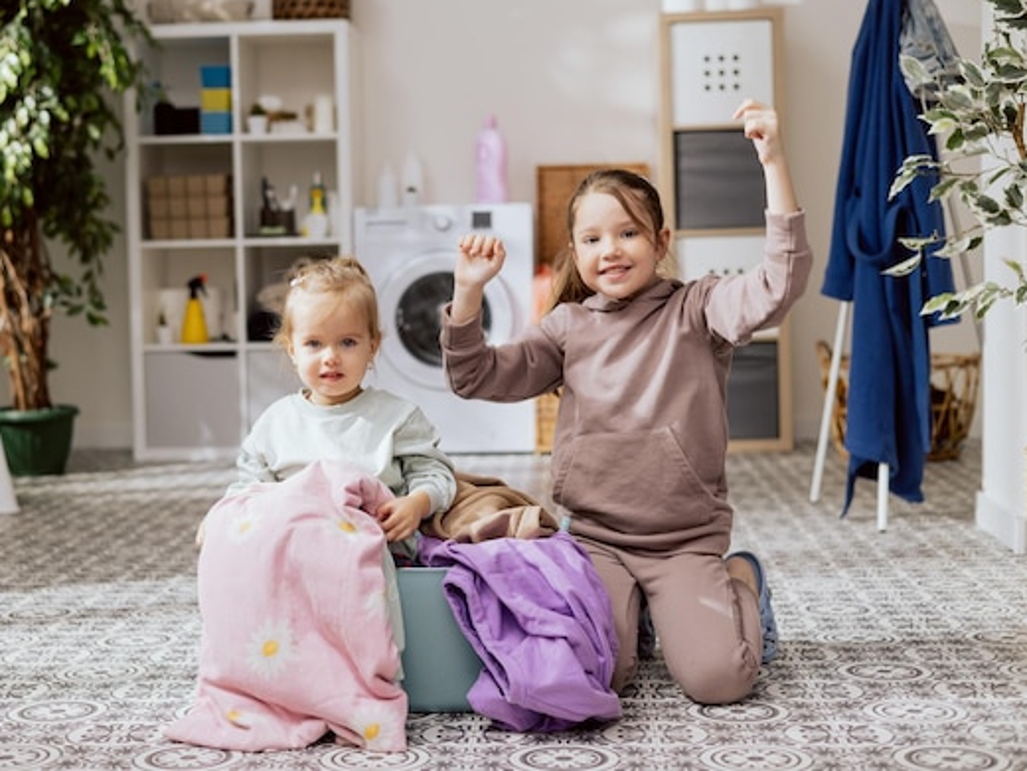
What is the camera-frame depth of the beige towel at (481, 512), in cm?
234.0
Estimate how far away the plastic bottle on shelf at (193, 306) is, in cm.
545.7
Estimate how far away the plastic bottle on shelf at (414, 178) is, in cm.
552.7
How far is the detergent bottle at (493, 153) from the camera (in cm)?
544.5
